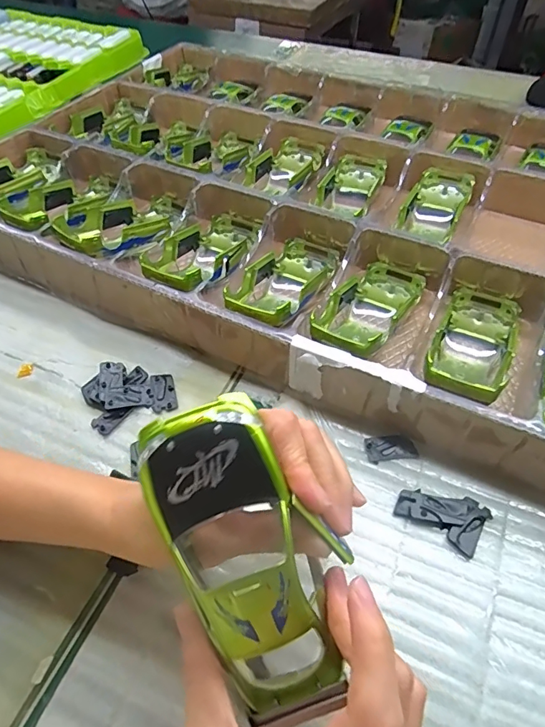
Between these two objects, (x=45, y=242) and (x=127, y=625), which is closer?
(x=127, y=625)

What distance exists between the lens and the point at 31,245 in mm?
381

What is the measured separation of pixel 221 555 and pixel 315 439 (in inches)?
2.44

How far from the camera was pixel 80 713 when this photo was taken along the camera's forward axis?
228 millimetres

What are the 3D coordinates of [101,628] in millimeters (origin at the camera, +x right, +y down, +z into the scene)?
(-93, 145, 252)

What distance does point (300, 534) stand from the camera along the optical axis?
0.18 meters

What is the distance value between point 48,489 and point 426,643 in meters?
0.21

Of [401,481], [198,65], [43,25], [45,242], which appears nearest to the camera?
[401,481]

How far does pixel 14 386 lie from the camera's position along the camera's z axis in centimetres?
35.1

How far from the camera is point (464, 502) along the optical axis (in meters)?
0.28

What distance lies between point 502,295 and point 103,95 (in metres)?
0.54

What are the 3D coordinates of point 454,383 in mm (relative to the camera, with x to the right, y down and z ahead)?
(115, 12, 288)

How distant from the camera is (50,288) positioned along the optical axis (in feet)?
1.36

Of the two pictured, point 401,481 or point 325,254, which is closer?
point 401,481

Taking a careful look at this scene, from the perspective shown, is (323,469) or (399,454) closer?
(323,469)

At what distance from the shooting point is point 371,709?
5.41 inches

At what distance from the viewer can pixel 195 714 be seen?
17.4 cm

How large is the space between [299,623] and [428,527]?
13.8 centimetres

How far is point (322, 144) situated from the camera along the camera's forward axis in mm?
516

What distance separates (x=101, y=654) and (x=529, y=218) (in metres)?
0.51

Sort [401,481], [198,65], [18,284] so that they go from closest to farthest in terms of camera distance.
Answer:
[401,481], [18,284], [198,65]

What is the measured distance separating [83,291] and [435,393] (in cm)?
29.3

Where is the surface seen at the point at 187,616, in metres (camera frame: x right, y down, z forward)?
(-0.035, 0.105, 0.190)
